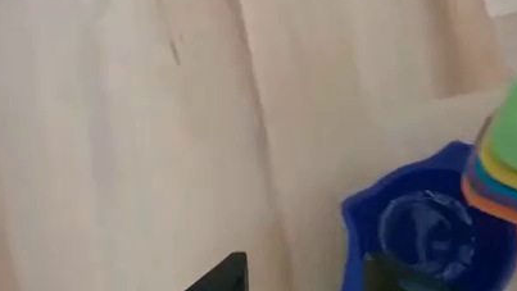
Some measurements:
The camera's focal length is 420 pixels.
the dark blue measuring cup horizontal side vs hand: right
